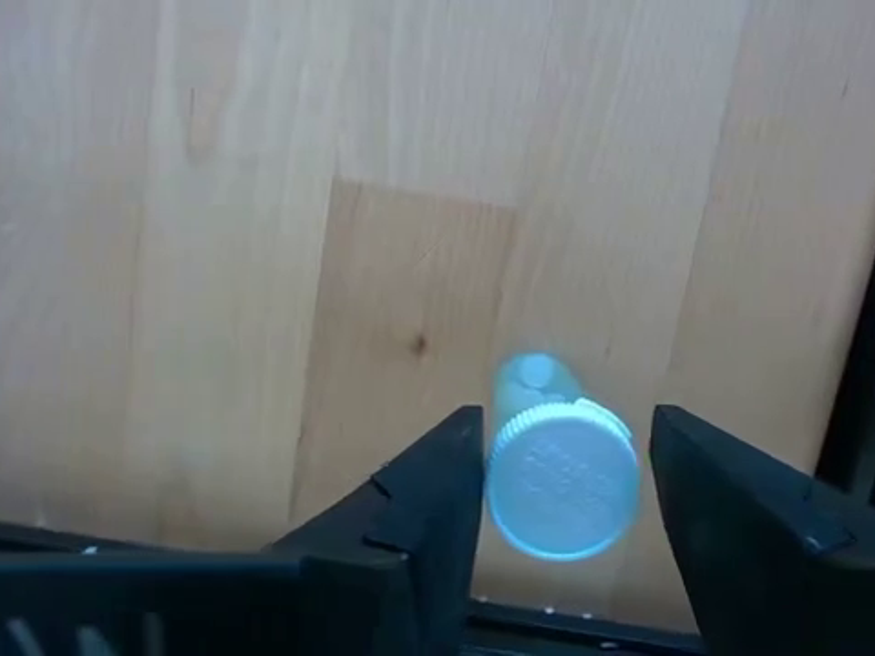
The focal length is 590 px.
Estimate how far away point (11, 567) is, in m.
0.04
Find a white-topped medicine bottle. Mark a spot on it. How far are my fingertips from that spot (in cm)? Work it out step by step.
Where the fingertips would meet: at (565, 437), depth ≈ 11.0 cm
White-topped medicine bottle: at (558, 478), depth ≈ 9.8 cm
Ahead = object depth - fingertip depth = 9.8 - 11.0 = -1.2 cm
Right of the fingertips ≈ -0.2 cm
Down from the fingertips ≈ 0.5 cm
Straight-line distance = sqrt(ahead^2 + right^2 + down^2) = sqrt((-1.2)^2 + (-0.2)^2 + 0.5^2) = 1.3 cm
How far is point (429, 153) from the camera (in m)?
0.15
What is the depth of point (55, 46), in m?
0.14
